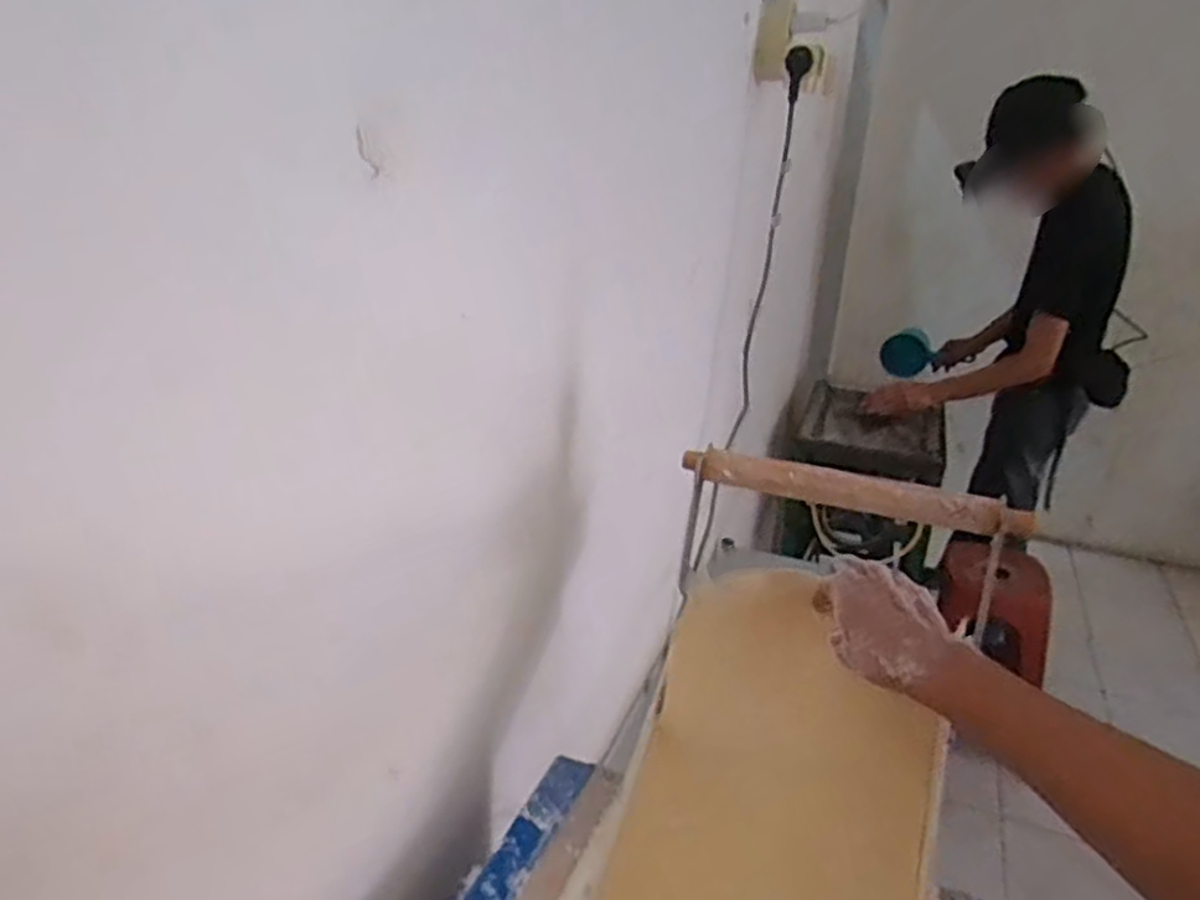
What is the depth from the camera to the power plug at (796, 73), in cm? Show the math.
Edges: (812, 50), (788, 102)
Real size across the view ≈ 7.5 cm
Apparent size = √((812 − 788)² + (102 − 50)²) = 57 px
Focal length ≈ 810 px
Distance = focal length × real size ÷ apparent size = 810 × 7.5 ÷ 57 = 106.6 cm
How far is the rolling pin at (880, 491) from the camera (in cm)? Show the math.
Edges: (683, 461), (1037, 525)
Real size across the view ≈ 28.7 cm
Apparent size = √((1037 − 683)² + (525 − 461)²) = 360 px
Distance = focal length × real size ÷ apparent size = 810 × 28.7 ÷ 360 = 64.6 cm
